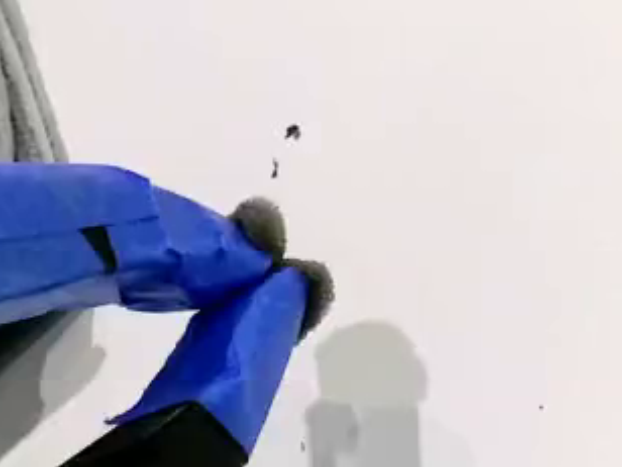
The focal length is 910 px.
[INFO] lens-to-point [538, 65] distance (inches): 6.1
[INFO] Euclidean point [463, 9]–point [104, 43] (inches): 4.0
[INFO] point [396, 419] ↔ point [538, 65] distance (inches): 2.6
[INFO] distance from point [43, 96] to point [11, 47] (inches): 0.9
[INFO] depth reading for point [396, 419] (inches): 6.0
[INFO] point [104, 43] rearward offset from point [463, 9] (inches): 2.4
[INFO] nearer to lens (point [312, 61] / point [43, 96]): point [312, 61]
